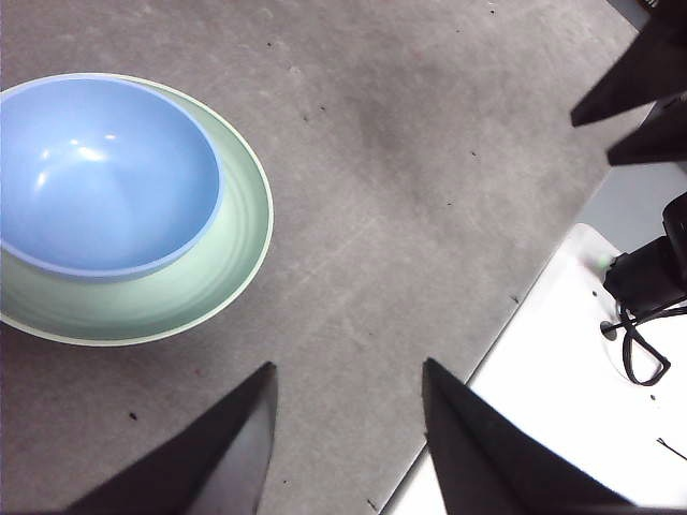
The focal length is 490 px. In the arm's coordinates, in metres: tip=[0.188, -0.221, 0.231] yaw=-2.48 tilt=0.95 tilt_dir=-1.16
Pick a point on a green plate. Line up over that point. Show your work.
Green plate: pixel (148, 308)
Going straight down, the gripper lands at: (237, 483)
Offset right in the image ≈ -0.067 m
Offset up in the image ≈ 0.086 m
Image right, in the arm's axes = (cos(yaw), sin(yaw)) = (cos(-2.48), sin(-2.48)) = (-0.789, -0.614)
Image up, in the arm's axes = (-sin(yaw), cos(yaw)) = (0.614, -0.789)
Move = offset right × image right + offset up × image up = -0.067 × (-0.789, -0.614) + 0.086 × (0.614, -0.789) = (0.106, -0.027) m
Goal = tip + move = (0.188, -0.221) + (0.106, -0.027) = (0.294, -0.248) m
Distance to move = √(0.106² + (-0.027)²) = 0.109 m
Lined up before the move (within 0.02 m)? 0.109 ≥ 0.02, so no
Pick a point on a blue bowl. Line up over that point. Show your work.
Blue bowl: pixel (111, 179)
Going straight down, the gripper lands at: (237, 483)
Offset right in the image ≈ -0.106 m
Offset up in the image ≈ 0.167 m
Image right, in the arm's axes = (cos(yaw), sin(yaw)) = (cos(-2.48), sin(-2.48)) = (-0.789, -0.614)
Image up, in the arm's axes = (-sin(yaw), cos(yaw)) = (0.614, -0.789)
Move = offset right × image right + offset up × image up = -0.106 × (-0.789, -0.614) + 0.167 × (0.614, -0.789) = (0.186, -0.067) m
Goal = tip + move = (0.188, -0.221) + (0.186, -0.067) = (0.374, -0.288) m
Distance to move = √(0.186² + (-0.067)²) = 0.198 m
Lined up before the move (within 0.02 m)? 0.198 ≥ 0.02, so no
